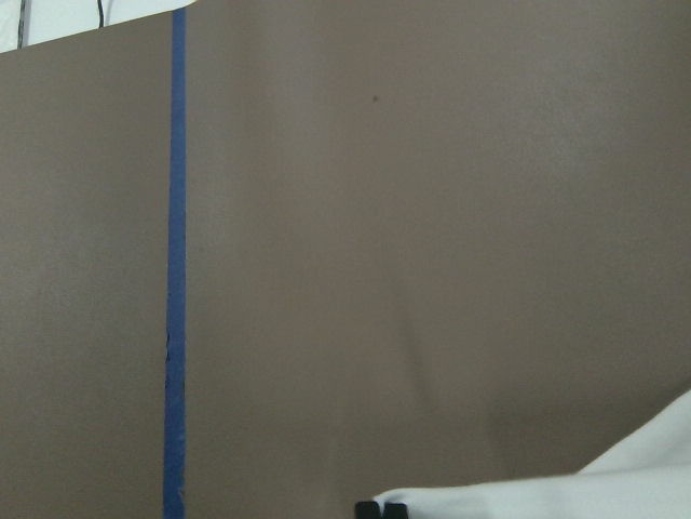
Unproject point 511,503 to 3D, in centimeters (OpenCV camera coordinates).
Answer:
(5.9, 8.5, 17.8)

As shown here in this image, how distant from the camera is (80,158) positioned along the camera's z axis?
0.310m

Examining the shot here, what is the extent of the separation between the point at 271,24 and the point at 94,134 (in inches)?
5.27

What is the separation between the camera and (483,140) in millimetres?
269

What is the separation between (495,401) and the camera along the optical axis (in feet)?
0.709

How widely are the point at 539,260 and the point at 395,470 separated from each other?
116 millimetres

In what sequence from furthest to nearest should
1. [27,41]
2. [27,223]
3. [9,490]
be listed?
[27,41] → [27,223] → [9,490]

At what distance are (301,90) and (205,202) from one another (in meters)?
0.090

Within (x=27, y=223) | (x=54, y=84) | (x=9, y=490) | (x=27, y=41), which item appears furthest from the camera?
(x=27, y=41)

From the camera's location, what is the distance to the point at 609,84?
10.62 inches

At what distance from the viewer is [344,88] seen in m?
0.298

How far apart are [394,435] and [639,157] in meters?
0.182

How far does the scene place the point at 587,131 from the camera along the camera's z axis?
26.1 cm

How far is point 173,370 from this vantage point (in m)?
0.246

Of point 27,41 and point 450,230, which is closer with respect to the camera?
point 450,230

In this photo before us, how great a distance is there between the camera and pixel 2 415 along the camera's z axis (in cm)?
25.1

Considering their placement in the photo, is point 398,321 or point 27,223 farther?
point 27,223

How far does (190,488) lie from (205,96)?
0.223m

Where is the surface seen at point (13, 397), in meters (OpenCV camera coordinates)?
(-0.169, 0.069, 0.254)

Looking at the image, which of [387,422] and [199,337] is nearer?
[387,422]

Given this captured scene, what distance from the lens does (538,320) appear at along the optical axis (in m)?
0.227

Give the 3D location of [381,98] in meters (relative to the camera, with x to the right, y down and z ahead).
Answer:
(0.021, -0.094, 0.291)

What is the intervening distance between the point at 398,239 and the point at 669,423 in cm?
13.8
